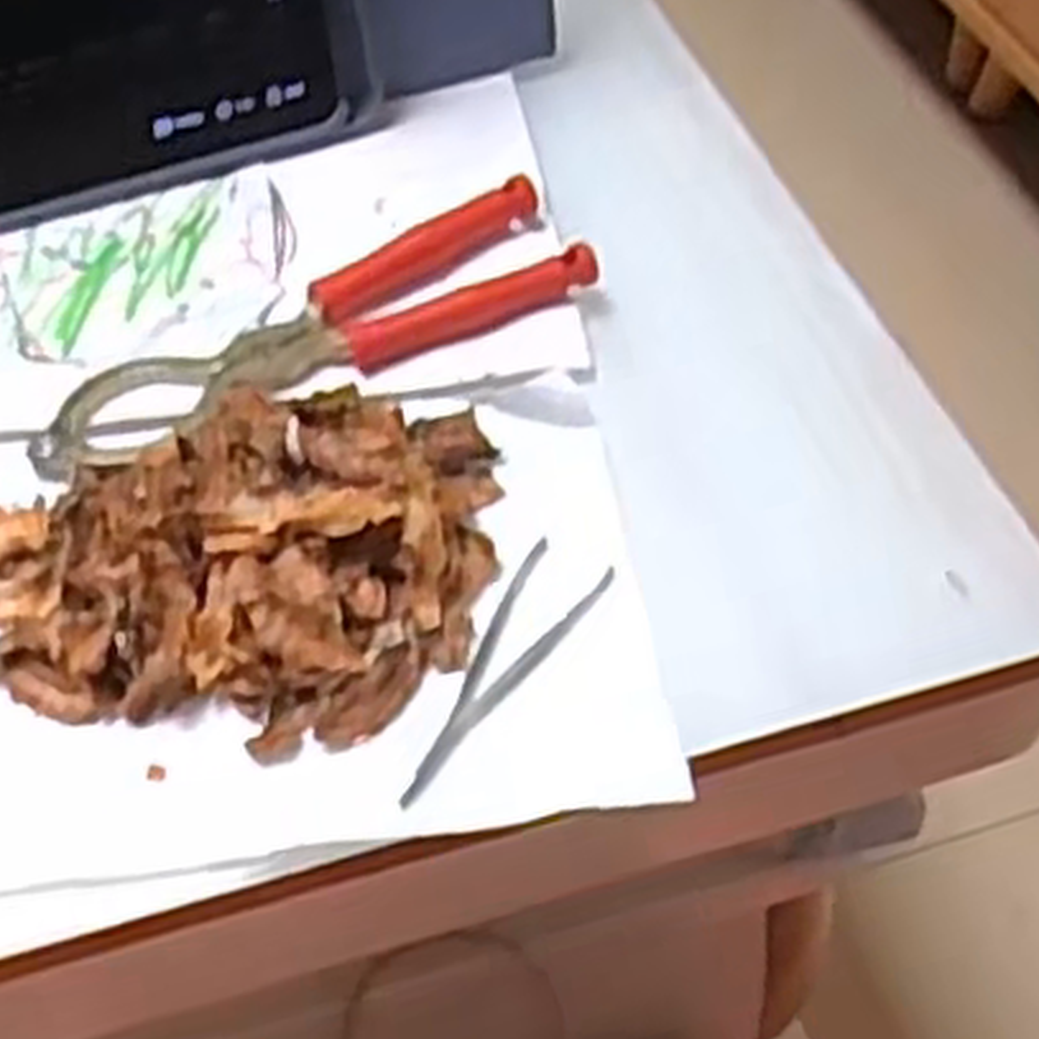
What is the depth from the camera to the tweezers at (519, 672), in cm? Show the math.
Edges: (613, 565), (404, 810)
Physical size across the line of sight ≈ 7.5 cm
Size in the image = √((613 - 404)² + (810 - 565)²) = 322 px
Focal length ≈ 1550 px
Distance = focal length · physical size / size in the image = 1550 · 7.5 / 322 = 36.1 cm
